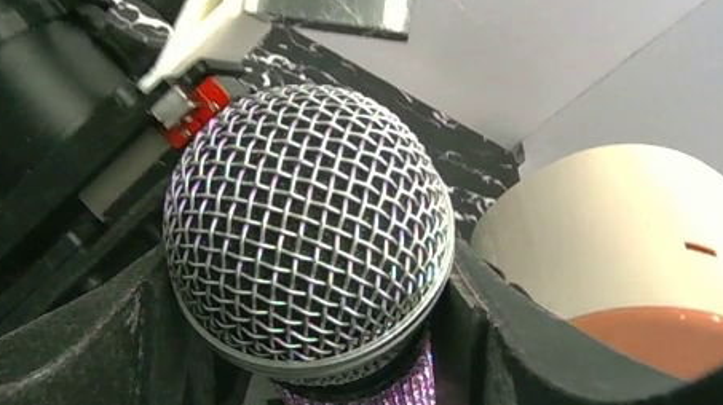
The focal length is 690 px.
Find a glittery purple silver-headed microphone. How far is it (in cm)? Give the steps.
Location: (305, 209)
Edge pixels: (166, 251), (443, 283)
Size in pixels = √((443 - 166)² + (283 - 251)²) = 279 px
Real size ≈ 4.6 cm
Distance from the camera = focal length × real size / size in pixels = 690 × 4.6 / 279 = 11.4 cm
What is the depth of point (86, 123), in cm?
16.6
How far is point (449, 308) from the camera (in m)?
0.12
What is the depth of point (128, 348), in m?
0.10
